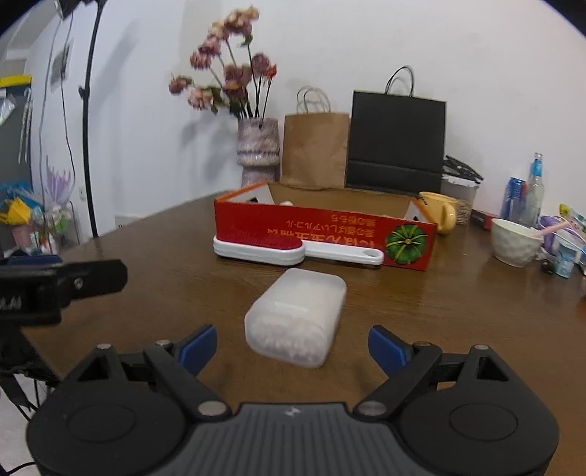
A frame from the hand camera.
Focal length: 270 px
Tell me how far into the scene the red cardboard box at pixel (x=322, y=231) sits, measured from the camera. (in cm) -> 37.7 centimeters
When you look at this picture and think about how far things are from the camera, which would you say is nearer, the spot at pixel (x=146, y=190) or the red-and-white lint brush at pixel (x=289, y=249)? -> The red-and-white lint brush at pixel (x=289, y=249)
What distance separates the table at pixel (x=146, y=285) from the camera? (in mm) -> 300 millimeters
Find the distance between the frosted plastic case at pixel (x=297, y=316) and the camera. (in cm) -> 19.2 centimeters
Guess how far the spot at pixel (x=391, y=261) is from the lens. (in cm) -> 36.9 centimeters
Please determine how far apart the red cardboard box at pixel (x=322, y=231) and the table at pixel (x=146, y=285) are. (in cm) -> 24.5 centimeters
